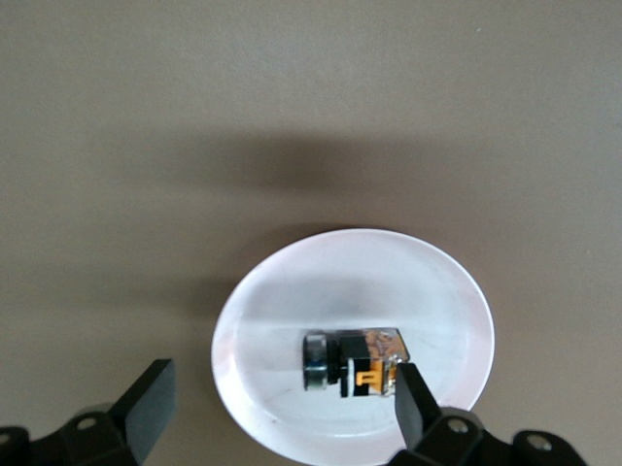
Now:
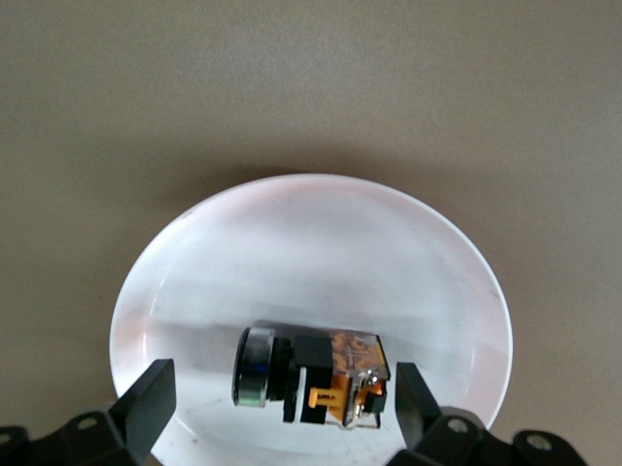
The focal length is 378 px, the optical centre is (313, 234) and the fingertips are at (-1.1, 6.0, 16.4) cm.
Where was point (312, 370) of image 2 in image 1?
[356, 361]
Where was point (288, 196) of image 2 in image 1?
[322, 242]
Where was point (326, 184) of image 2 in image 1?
[348, 233]
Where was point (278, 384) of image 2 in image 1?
[334, 373]
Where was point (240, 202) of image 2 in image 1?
[291, 252]
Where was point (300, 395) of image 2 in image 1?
[351, 378]
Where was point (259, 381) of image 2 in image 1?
[321, 372]
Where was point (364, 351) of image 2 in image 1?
[390, 342]
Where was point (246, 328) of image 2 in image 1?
[304, 336]
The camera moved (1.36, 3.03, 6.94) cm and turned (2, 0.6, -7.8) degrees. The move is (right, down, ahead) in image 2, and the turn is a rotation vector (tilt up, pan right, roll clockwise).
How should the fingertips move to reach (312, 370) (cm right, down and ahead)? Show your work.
Same point in image 1: (356, 361)
Lens distortion: small
With the camera's turn undone = (356, 361) rotated by (-2, -0.6, 7.8) degrees = (334, 380)
Parallax in x = 334 - 312 = 22 px
Pixels from centre = 334 - 313 = 21 px
Depth = (focal length * move right - pixels from centre * move ahead) / parallax = (378 * 1.36 - 21 * 6.94) / 22 = (514.08 - 145.74) / 22 = 368.34 / 22 = 16.7 cm
Right of the camera = (x - centre x) * depth / focal length = (312 - 313) * 16.7 / 378 = 0.0 cm
Down from the camera = (y - centre y) * depth / focal length = (370 - 234) * 16.7 / 378 = 6.0 cm
Offset = (right, down, depth) - fingertips = (0.0, 6.0, 16.7) - (-1.1, 6.0, 16.4) = (1.1, 0.0, 0.3) cm
If I closed now, would that point be between the fingertips? yes
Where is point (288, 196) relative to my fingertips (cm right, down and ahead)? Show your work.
Same point in image 1: (322, 242)
Lens distortion: small
With the camera's turn undone = (322, 242) rotated by (-2, -0.6, 7.8) degrees = (316, 256)
Parallax in y = 256 - 196 = 60 px
Pixels from centre = 256 - 234 = 22 px
Depth = (focal length * move down - pixels from centre * move ahead) / parallax = (378 * 3.03 - 22 * 6.94) / 60 = (1145.34 - 152.68) / 60 = 992.66 / 60 = 16.5 cm
Right of the camera = (x - centre x) * depth / focal length = (288 - 313) * 16.5 / 378 = -1.1 cm
Down from the camera = (y - centre y) * depth / focal length = (196 - 234) * 16.5 / 378 = -1.7 cm
Offset = (right, down, depth) - fingertips = (-1.1, -1.7, 16.5) - (-1.1, 6.0, 16.4) = (0.0, -7.7, 0.1) cm
If I closed now, would that point be between the fingertips? no
